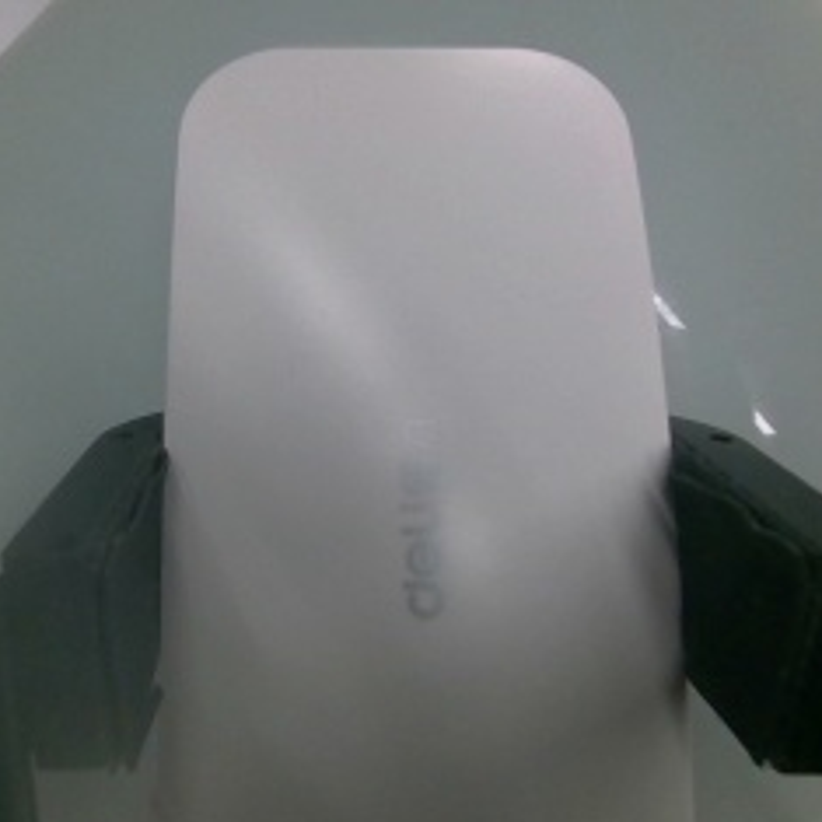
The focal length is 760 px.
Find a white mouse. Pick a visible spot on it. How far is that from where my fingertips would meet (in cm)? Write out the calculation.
Where the fingertips would meet: at (401, 477), depth ~ 11.2 cm
White mouse: at (421, 669), depth ~ 8.1 cm
Forward = object depth - fingertip depth = 8.1 - 11.2 = -3.1 cm
Right of the fingertips ~ 0.0 cm
Down from the fingertips ~ 1.8 cm
Total distance = sqrt(forward**2 + right**2 + down**2) = sqrt((-3.1)**2 + 0.0**2 + 1.8**2) = 3.6 cm
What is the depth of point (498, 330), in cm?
9.0
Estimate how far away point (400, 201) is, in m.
0.09
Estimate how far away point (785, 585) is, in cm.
7.0
